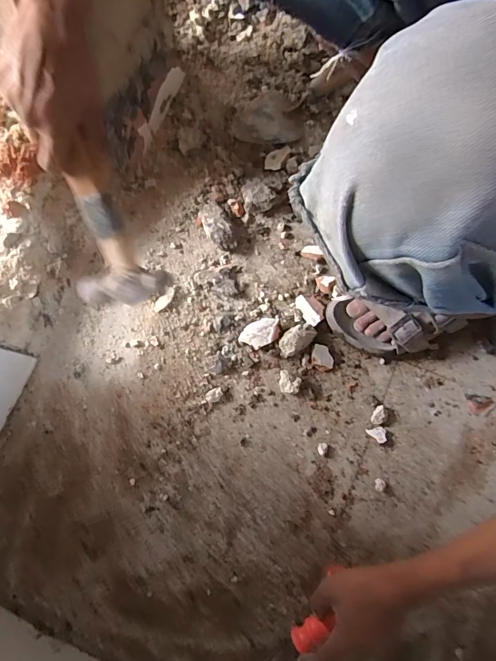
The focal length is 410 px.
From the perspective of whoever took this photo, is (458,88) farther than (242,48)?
No

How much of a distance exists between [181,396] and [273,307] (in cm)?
18.8

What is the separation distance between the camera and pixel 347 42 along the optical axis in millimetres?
298

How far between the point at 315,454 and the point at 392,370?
6.38 inches

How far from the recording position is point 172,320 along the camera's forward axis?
24.29 inches

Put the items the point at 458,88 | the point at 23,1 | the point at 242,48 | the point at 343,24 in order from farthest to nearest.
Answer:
the point at 242,48 → the point at 23,1 → the point at 343,24 → the point at 458,88

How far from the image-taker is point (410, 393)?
576mm

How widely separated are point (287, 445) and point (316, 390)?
0.285 ft

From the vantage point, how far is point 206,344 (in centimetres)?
60.5

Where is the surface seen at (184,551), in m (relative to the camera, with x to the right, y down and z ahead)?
(-0.085, 0.298, 0.548)

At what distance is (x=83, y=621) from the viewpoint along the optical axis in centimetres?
53.6

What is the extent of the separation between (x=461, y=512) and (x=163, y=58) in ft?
2.636

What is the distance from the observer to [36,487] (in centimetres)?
57.6

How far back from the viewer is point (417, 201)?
0.569 ft

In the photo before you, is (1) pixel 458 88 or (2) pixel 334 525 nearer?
(1) pixel 458 88

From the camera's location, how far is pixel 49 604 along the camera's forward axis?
21.55 inches

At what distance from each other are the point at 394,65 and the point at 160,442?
20.62 inches

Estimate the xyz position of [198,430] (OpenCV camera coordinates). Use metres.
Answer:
(-0.071, 0.142, 0.581)

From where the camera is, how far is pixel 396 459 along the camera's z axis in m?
0.561

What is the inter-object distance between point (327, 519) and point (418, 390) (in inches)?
8.53

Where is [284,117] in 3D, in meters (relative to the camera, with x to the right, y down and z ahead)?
(0.059, -0.344, 0.660)

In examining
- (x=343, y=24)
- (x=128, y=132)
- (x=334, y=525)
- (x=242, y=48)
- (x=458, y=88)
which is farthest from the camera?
(x=242, y=48)

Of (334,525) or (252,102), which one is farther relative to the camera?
(252,102)
